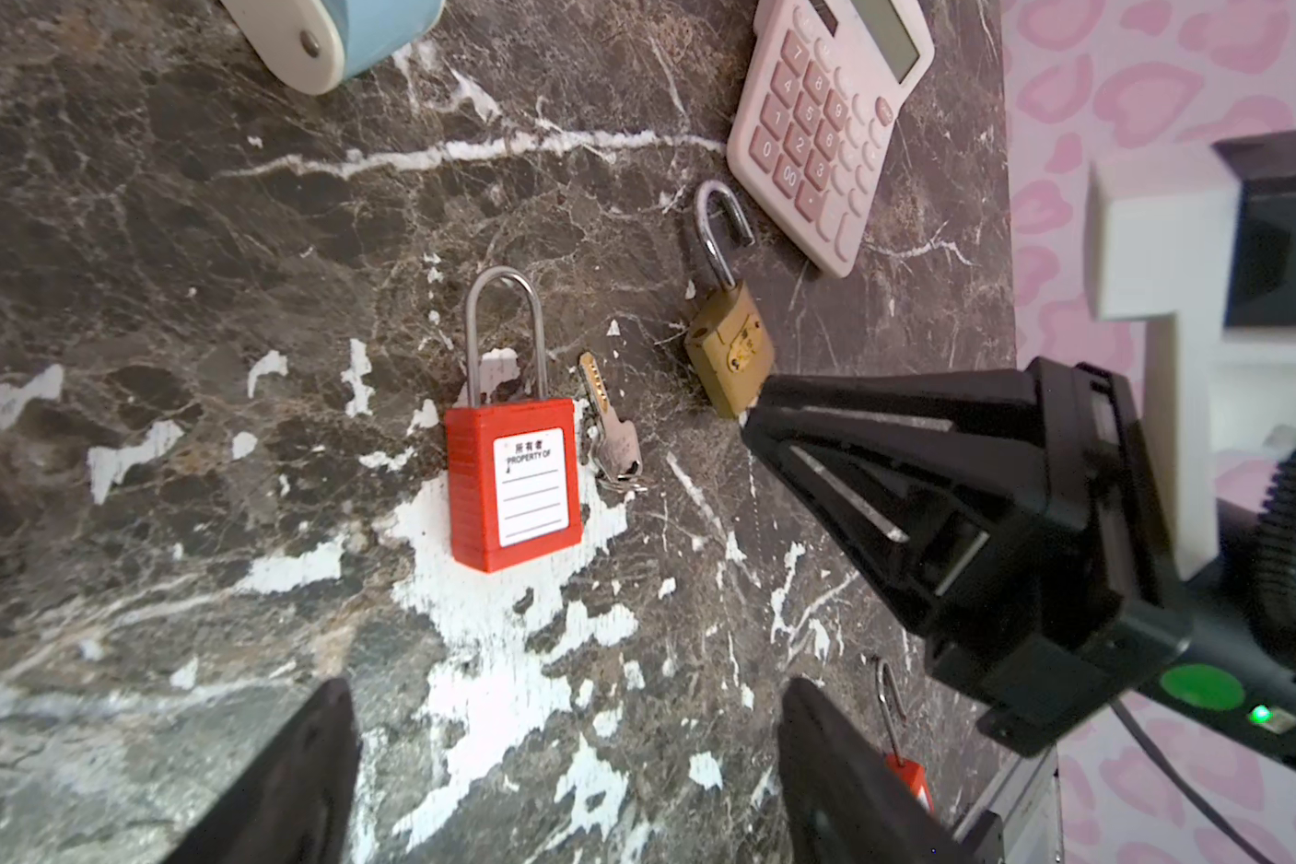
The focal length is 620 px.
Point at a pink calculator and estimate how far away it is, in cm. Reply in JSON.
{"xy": [846, 51], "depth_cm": 33.2}
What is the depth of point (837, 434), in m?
0.194
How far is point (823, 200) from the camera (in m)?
0.328
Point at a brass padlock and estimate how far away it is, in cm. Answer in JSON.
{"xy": [729, 346], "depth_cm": 26.7}
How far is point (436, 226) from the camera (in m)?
0.196
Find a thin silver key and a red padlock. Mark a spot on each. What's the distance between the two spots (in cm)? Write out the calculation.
Thin silver key: at (619, 446), depth ≈ 24.0 cm
Red padlock: at (515, 461), depth ≈ 18.7 cm
Difference across the image ≈ 3.6 cm
Depth difference = 24.0 - 18.7 = 5.3 cm
Straight-line distance = √(difference across the image² + depth difference²) = √(3.6² + 5.3²) = 6.4 cm
